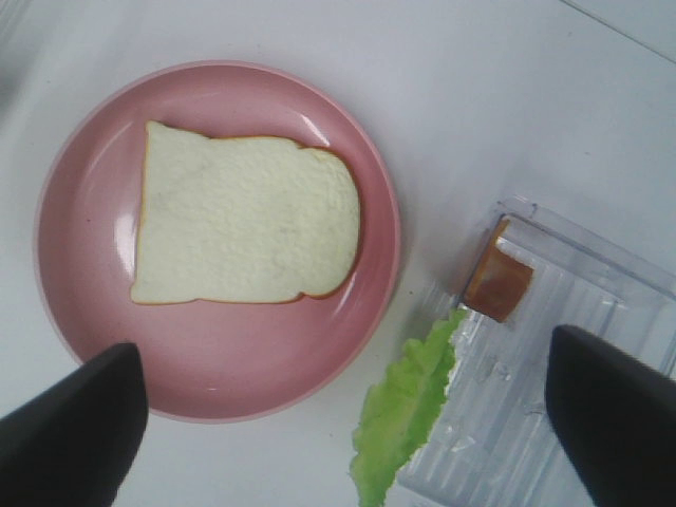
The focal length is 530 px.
In the approach direction, what's the distance between the fingertips and the bread slice (meters)? Round it.
0.19
sideways move needed to align with the bread slice (meters)? Round it. Use signs: + is right.
-0.05
Which way is the lettuce leaf, left or right of the gripper jaws?
right
Approach-axis distance from fingertips to the lettuce leaf, please. Use meters. Round it.
0.12
